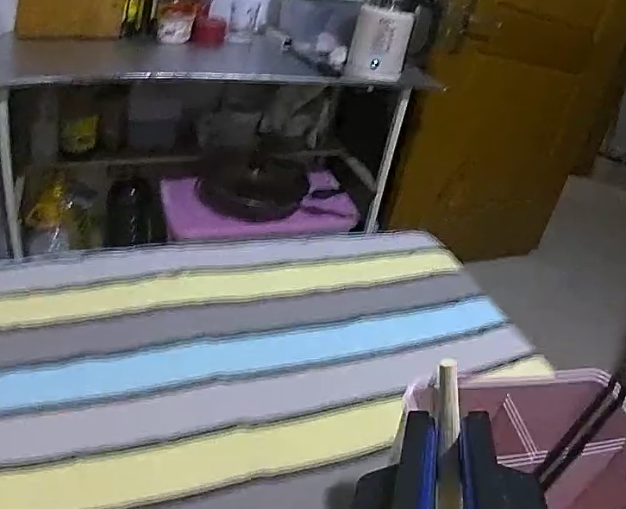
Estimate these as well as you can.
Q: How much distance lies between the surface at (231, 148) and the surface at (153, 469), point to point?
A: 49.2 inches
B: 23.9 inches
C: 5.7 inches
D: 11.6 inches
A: A
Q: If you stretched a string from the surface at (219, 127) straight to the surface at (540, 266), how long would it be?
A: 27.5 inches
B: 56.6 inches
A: B
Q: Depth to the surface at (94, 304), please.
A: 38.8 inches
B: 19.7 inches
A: B
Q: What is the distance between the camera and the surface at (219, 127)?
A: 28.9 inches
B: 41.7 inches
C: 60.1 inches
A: C
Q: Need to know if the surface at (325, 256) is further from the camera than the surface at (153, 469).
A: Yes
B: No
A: A
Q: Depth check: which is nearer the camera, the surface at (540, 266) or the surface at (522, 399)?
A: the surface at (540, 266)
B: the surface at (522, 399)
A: B
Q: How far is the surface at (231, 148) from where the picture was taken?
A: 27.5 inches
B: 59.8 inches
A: B
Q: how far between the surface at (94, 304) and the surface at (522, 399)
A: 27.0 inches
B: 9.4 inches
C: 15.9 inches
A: C
